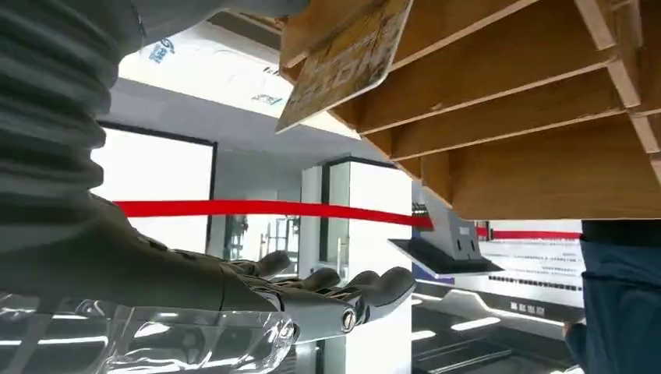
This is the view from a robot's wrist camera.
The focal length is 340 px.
1. Report the depth value at the spot at (354,80). Measure in cm.
9.1
2. What's the camera depth reading for the spot at (419,113)? Measure in cm.
14.4
3. What distance is the spot at (369,30) from the camera at? Measure in cm.
10.2
4. What distance is there between the spot at (354,80) and the spot at (641,86)? Measure in cm.
9.3
5. Depth to the spot at (379,69), please. Measure in cm.
8.3
6. Estimate the real-world distance between the spot at (639,157) and the spot at (412,248). Measure in cm.
112.6
